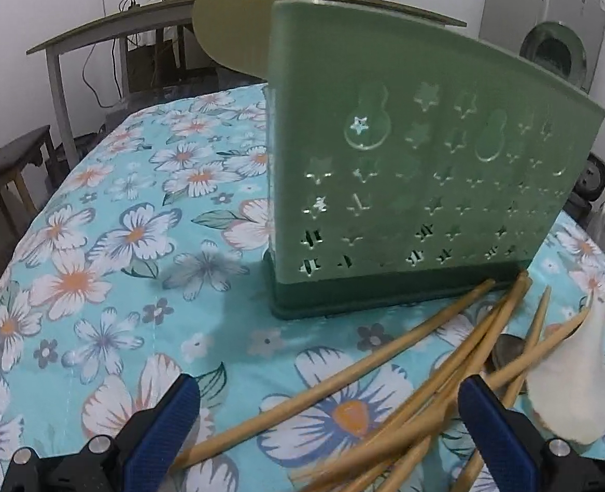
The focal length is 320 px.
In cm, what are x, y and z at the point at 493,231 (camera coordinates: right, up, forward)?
(10.5, 1.1, 15.4)

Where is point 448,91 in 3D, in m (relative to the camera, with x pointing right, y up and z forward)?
(0.052, 0.059, 0.099)

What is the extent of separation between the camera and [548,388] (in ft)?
0.401

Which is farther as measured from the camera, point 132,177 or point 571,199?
point 571,199

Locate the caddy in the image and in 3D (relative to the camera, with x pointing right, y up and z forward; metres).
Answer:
[418,166], at (0.046, 0.033, 0.120)

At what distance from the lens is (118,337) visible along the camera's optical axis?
0.141 meters

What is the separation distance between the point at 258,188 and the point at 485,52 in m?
0.196

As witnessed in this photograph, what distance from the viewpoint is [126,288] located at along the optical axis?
0.549 feet

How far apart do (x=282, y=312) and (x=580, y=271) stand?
25.3 cm

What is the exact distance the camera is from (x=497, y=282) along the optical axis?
0.184m

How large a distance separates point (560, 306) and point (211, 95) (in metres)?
0.526

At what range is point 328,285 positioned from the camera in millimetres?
155

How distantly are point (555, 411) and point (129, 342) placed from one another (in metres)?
0.227

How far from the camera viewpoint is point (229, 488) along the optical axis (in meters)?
0.091

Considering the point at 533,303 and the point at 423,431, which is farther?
the point at 533,303

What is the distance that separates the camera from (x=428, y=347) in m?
0.145

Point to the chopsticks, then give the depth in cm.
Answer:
(395,439), 10.3 cm

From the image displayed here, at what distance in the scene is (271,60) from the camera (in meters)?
0.094

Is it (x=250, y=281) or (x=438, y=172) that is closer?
(x=438, y=172)
